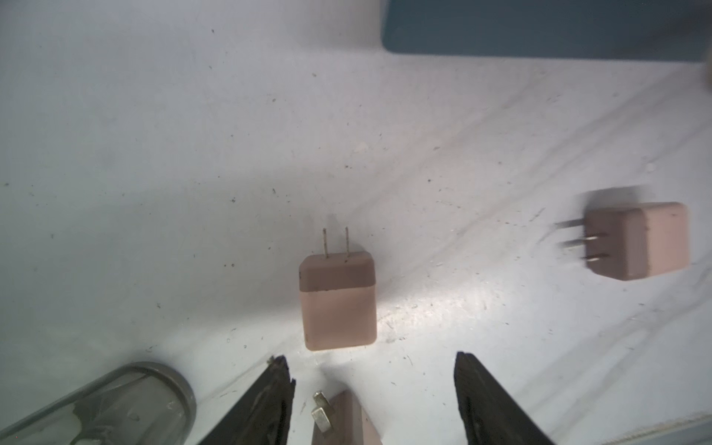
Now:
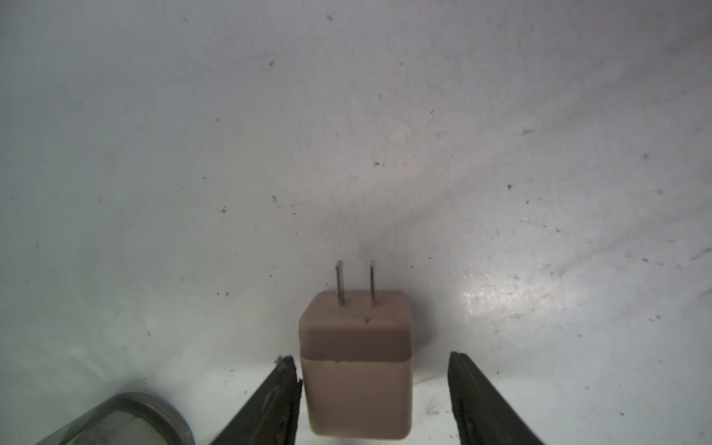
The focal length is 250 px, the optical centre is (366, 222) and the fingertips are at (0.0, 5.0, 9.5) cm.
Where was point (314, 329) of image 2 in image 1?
[311, 269]
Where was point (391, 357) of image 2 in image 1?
[363, 283]
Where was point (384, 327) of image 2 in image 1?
[358, 263]
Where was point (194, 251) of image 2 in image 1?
[206, 233]
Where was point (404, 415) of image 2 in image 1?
[371, 326]
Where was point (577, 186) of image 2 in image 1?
[466, 180]
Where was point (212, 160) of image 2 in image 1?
[225, 164]
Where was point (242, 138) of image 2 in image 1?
[250, 148]
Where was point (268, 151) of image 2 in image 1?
[270, 158]
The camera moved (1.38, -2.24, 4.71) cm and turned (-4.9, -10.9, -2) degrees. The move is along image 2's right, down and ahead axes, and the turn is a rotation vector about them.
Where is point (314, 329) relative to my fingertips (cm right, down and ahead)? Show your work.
Same point in image 1: (311, 269)
Lens distortion: small
Corrected for the turn = (311, 269) rotated by (4.9, 10.9, 2) degrees = (359, 245)
Parallax in y = 245 − 329 = -84 px
Pixels from centre = 245 − 222 = 23 px
Depth = (focal length × move down − pixels from centre × move ahead) ÷ parallax = (250 × (-2.24) − 23 × 4.71) ÷ (-84) = (-560 − 108.33) ÷ (-84) = -668.33 ÷ (-84) = 8.0 cm
Right of the camera ≈ -1.6 cm
Down from the camera ≈ 3.2 cm
Offset = (right, down, depth) − fingertips = (-1.6, 3.2, 8.0) − (0.0, 5.0, 9.5) = (-1.6, -1.8, -1.5) cm
Would the fingertips close on that exact spot? no
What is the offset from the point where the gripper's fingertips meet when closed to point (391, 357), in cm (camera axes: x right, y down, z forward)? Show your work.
Same point in image 1: (363, 283)
Lens distortion: small
Corrected for the turn = (363, 283) rotated by (4.9, 10.9, 2) degrees = (409, 262)
Parallax in y = 262 − 357 = -95 px
Pixels from centre = 262 − 222 = 40 px
Depth = (focal length × move down − pixels from centre × move ahead) ÷ parallax = (250 × (-2.24) − 40 × 4.71) ÷ (-95) = (-560 − 188.4) ÷ (-95) = -748.4 ÷ (-95) = 7.9 cm
Right of the camera ≈ 0.8 cm
Down from the camera ≈ 4.0 cm
Offset = (right, down, depth) − fingertips = (0.8, 4.0, 7.9) − (0.0, 5.0, 9.5) = (0.8, -1.0, -1.6) cm
Would the fingertips close on that exact spot? maybe
